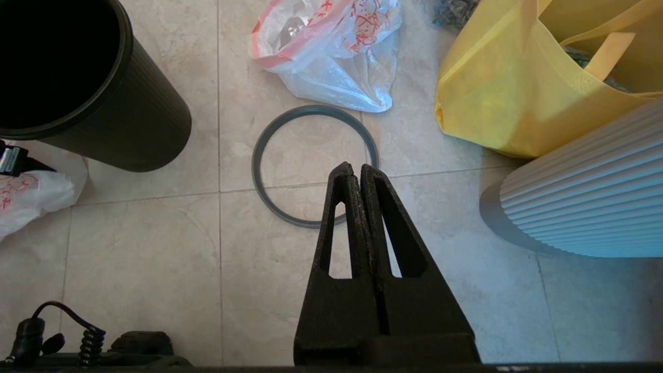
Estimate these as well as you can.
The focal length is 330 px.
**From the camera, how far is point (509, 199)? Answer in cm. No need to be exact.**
54 cm

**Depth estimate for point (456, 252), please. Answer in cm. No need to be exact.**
64 cm

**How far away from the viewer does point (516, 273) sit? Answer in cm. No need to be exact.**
63 cm

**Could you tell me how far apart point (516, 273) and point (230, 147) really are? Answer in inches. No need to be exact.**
25 in

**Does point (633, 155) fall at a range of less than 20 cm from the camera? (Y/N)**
N

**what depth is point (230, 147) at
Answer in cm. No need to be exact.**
69 cm

